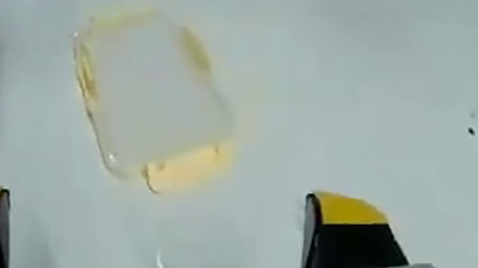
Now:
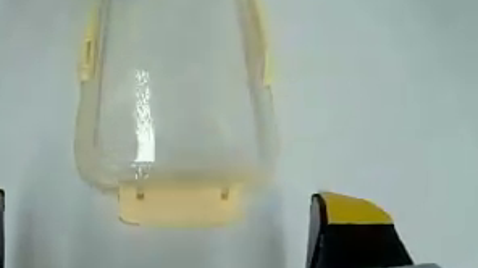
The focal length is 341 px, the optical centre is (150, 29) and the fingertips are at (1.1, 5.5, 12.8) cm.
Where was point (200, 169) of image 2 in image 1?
[191, 144]
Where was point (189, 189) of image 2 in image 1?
[191, 153]
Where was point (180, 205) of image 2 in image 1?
[189, 166]
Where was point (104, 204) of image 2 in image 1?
[134, 185]
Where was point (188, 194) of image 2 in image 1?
[191, 156]
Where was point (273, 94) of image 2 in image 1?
[225, 92]
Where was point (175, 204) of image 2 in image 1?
[186, 165]
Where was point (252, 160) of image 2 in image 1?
[224, 130]
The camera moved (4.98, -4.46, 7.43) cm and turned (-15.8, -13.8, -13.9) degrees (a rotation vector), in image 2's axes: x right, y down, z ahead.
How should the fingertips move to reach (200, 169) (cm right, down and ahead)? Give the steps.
In image 1: (191, 144)
Lens distortion: noticeable, but triangulation still works here
With the camera's turn undone = (191, 144) rotated by (15.8, 13.8, 13.9) degrees = (255, 66)
Parallax in y = 66 - 169 = -103 px
Pixels from centre = 66 - 29 = 37 px
Depth = (focal length × move down - pixels from centre × move ahead) / parallax = (341 × (-4.46) - 37 × 7.43) / (-103) = (-1520.86 - 274.91) / (-103) = -1795.77 / (-103) = 17.4 cm
Right of the camera ≈ 2.7 cm
Down from the camera ≈ 7.7 cm
Offset = (right, down, depth) - fingertips = (2.7, 7.7, 17.4) - (1.1, 5.5, 12.8) = (1.6, 2.2, 4.6) cm
Between the fingers? no
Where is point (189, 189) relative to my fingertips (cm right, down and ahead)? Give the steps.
In image 1: (191, 153)
Lens distortion: noticeable, but triangulation still works here
With the camera's turn undone = (191, 153) rotated by (15.8, 13.8, 13.9) degrees = (253, 74)
Parallax in y = 74 - 189 = -115 px
Pixels from centre = 74 - 29 = 45 px
Depth = (focal length × move down - pixels from centre × move ahead) / parallax = (341 × (-4.46) - 45 × 7.43) / (-115) = (-1520.86 - 334.35) / (-115) = -1855.21 / (-115) = 16.1 cm
Right of the camera ≈ 2.0 cm
Down from the camera ≈ 8.2 cm
Offset = (right, down, depth) - fingertips = (2.0, 8.2, 16.1) - (1.1, 5.5, 12.8) = (0.9, 2.7, 3.3) cm
Between the fingers? no
